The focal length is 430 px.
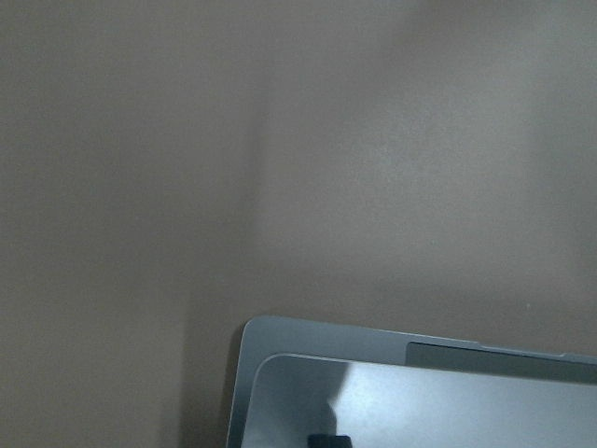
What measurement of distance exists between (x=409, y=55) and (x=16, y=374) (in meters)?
0.26

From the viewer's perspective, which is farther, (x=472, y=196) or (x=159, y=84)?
(x=472, y=196)

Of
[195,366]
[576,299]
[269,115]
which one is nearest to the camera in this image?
[195,366]

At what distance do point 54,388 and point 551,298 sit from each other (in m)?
0.27

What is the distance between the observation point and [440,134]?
0.26m

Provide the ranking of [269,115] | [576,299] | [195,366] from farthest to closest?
[576,299], [269,115], [195,366]

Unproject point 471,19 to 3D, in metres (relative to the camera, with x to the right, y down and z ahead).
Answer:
(0.108, -0.129, 0.270)

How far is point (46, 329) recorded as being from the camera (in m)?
0.20

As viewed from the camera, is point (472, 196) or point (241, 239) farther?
point (472, 196)

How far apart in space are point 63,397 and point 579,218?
0.988 feet

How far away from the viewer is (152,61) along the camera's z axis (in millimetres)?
226

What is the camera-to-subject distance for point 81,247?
207mm

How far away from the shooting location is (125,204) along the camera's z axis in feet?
0.70

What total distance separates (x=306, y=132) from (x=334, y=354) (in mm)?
119

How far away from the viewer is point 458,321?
0.793ft

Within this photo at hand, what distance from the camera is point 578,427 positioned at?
239mm

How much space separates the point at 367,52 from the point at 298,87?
0.05 metres

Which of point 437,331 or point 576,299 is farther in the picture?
point 576,299

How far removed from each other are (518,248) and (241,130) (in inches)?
6.87

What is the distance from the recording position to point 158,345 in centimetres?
20.8

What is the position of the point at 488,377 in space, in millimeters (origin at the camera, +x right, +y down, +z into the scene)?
(102, 81, 232)

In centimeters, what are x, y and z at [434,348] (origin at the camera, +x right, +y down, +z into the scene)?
(7.3, 6.6, 23.2)

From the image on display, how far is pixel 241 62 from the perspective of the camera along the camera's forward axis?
23.6 cm
